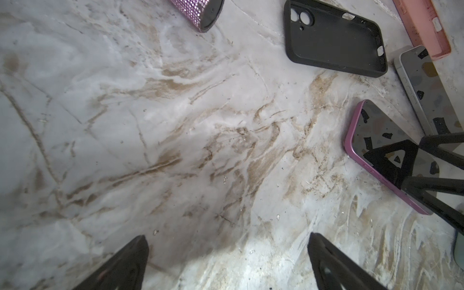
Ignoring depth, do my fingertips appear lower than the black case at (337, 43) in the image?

yes

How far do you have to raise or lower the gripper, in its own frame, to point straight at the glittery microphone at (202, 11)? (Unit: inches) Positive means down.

-5

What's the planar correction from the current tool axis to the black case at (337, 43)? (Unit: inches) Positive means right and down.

6, -4

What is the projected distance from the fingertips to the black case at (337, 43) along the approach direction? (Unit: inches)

7

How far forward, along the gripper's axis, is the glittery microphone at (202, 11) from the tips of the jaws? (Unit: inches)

4

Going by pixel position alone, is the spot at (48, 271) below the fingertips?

yes

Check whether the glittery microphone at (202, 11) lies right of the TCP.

no

